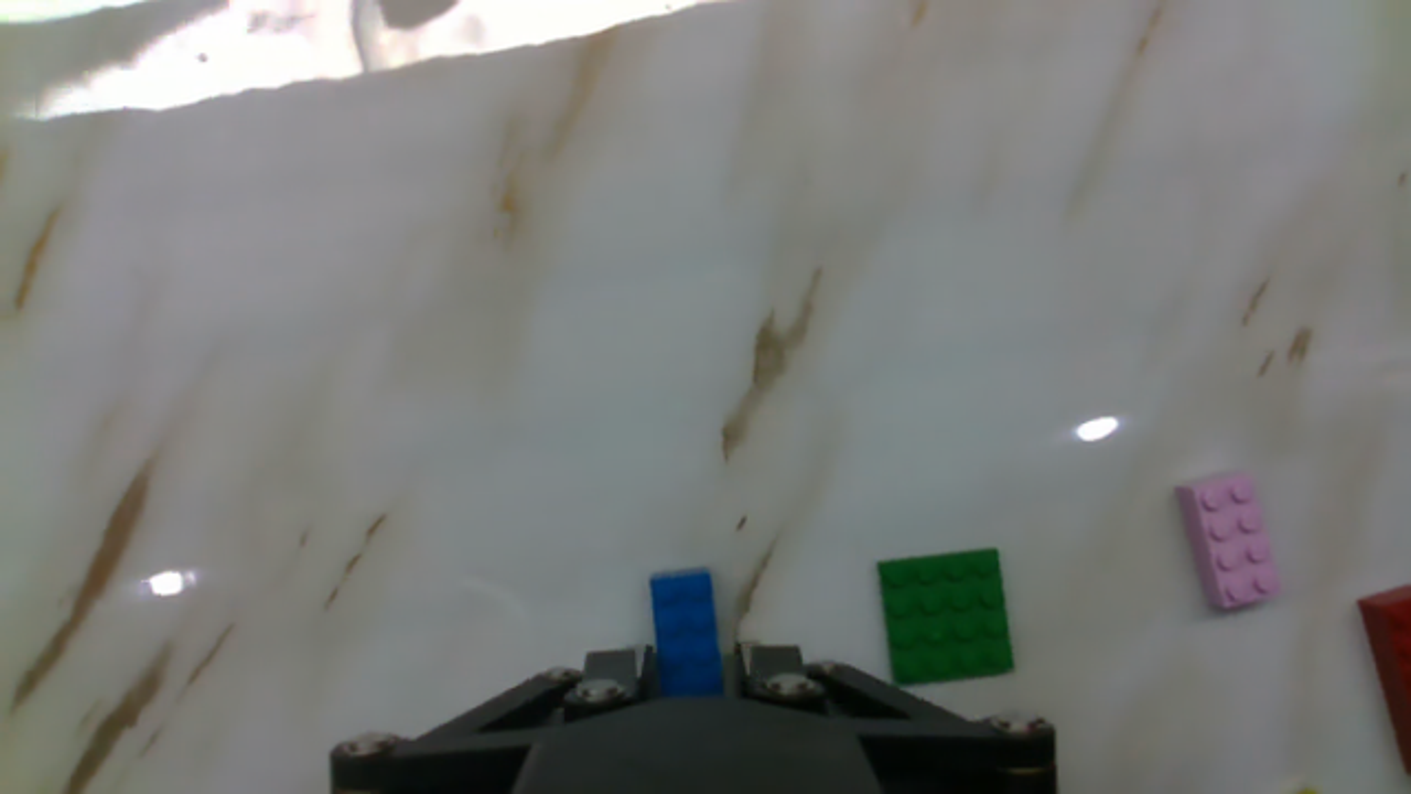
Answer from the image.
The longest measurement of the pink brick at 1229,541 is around 0.035 metres.
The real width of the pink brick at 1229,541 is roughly 0.018 metres.
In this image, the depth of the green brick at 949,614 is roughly 0.263 metres.
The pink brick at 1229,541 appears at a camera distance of 0.260 metres.
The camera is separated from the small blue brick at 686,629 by 0.253 metres.
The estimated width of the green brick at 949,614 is 0.031 metres.
